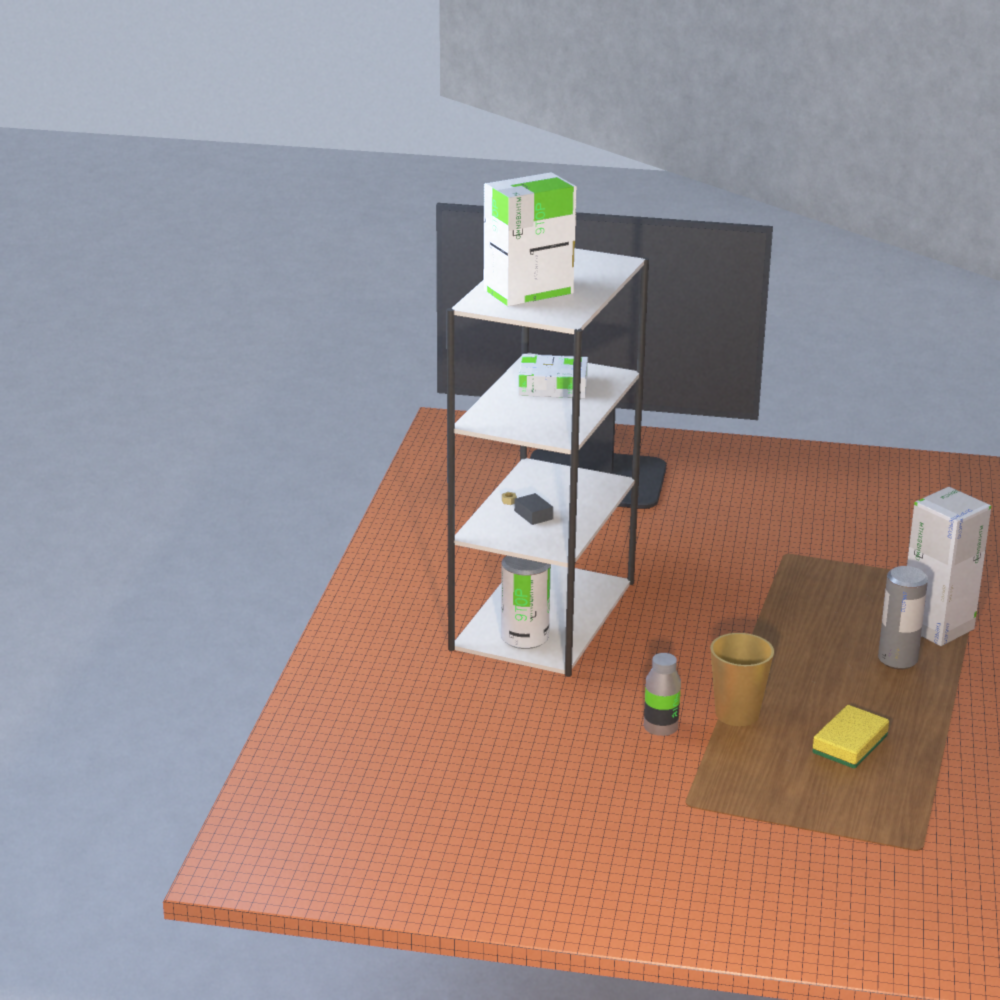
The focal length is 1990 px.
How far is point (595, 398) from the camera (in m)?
2.641
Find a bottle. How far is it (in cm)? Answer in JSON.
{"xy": [662, 696], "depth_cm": 250.3}
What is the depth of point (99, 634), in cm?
425.2
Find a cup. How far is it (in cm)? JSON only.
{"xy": [740, 676], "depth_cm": 250.2}
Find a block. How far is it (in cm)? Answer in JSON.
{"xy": [533, 508], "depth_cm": 267.1}
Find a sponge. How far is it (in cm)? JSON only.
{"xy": [850, 736], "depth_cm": 248.6}
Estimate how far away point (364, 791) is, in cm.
241.9
